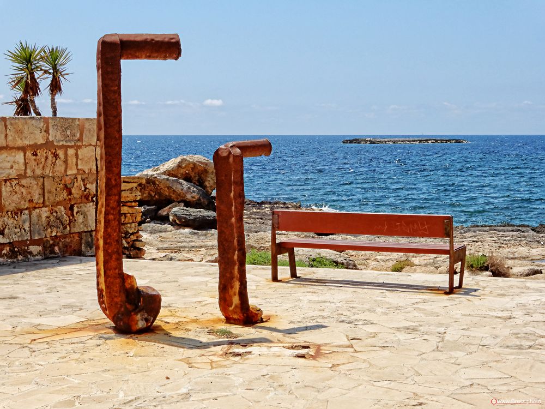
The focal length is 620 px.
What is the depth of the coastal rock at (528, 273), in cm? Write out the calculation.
Opposite edges: (517, 275), (542, 269)
Actual span ~ 38.9 cm
Apparent span = sqrt((542 - 517)**2 + (275 - 269)**2) = 26 px
Depth = focal length * actual span / apparent span = 620 * 38.9 / 26 = 927.6 cm
